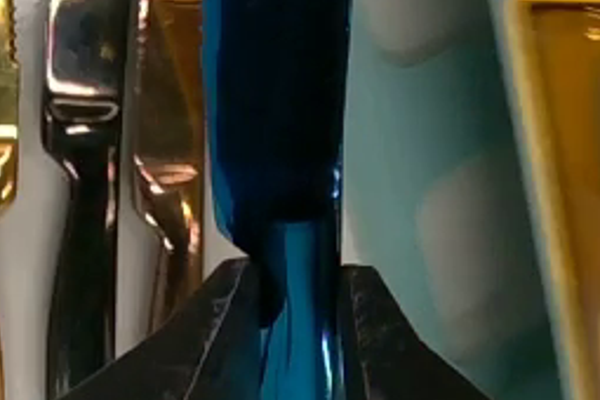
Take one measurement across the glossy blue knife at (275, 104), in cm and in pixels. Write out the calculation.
Actual span ~ 1.9 cm
Edge pixels: (211, 103), (342, 107)
Apparent span = sqrt((342 - 211)**2 + (107 - 103)**2) = 131 px
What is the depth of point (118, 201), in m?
0.231
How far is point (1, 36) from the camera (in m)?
0.207
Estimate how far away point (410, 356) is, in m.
0.101
